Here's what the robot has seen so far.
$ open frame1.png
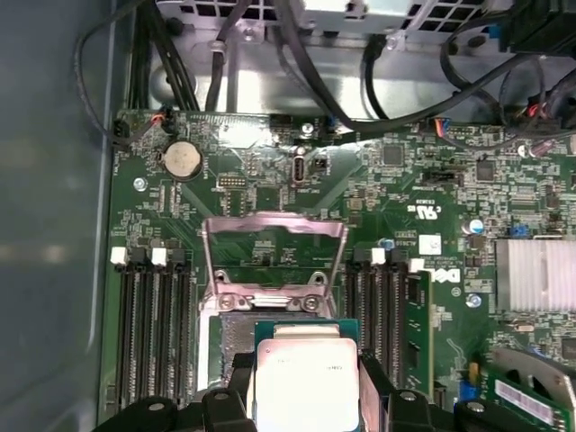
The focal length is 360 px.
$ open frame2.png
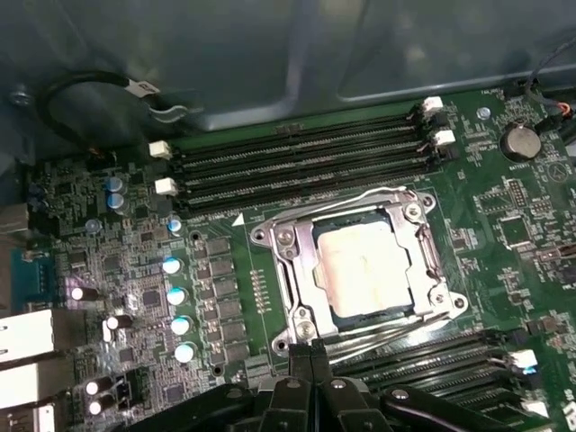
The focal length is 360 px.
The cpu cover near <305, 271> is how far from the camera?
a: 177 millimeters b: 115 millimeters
a
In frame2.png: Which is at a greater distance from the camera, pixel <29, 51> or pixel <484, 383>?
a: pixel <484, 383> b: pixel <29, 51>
a
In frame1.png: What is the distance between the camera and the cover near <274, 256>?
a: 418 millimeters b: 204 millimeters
b
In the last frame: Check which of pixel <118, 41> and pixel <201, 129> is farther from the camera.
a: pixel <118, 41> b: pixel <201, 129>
b
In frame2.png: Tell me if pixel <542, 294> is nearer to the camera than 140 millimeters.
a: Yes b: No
b
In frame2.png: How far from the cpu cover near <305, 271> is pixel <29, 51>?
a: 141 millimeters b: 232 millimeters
a
